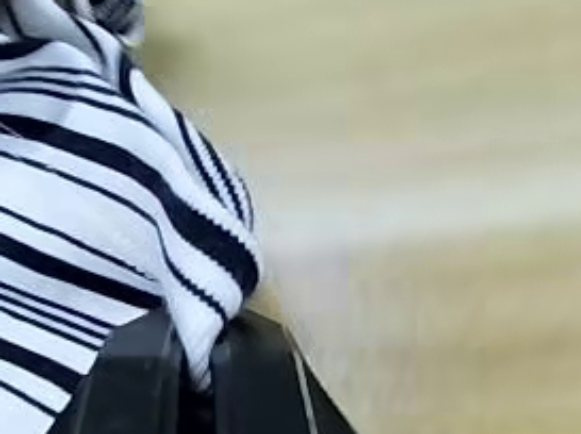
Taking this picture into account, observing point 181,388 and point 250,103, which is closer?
point 181,388

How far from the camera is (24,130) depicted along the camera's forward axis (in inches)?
4.33

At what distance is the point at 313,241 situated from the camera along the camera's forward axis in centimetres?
11.3

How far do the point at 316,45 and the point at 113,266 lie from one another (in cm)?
6.0

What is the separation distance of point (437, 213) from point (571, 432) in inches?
1.58

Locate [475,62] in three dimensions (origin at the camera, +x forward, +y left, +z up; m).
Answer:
(0.126, -0.033, 0.028)

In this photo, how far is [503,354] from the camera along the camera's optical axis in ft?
0.347

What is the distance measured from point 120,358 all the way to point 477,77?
0.085m

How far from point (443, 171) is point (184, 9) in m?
0.062

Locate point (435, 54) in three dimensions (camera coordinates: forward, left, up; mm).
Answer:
(128, -26, 30)

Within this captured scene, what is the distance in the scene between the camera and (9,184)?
109 millimetres

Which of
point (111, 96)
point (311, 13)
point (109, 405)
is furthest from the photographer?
point (311, 13)

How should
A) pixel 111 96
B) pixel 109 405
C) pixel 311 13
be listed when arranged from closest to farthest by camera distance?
pixel 109 405, pixel 111 96, pixel 311 13

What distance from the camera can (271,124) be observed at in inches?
4.82

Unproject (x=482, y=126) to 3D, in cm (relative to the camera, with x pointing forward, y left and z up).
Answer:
(12.1, -3.3, 1.6)

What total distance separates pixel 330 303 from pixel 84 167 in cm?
4.7

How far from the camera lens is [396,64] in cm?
12.7

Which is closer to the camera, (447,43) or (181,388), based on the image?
(181,388)

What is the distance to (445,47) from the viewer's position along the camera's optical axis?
0.128m

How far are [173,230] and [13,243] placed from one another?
0.111 ft

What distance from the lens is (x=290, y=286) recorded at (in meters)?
0.110

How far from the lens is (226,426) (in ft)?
0.212
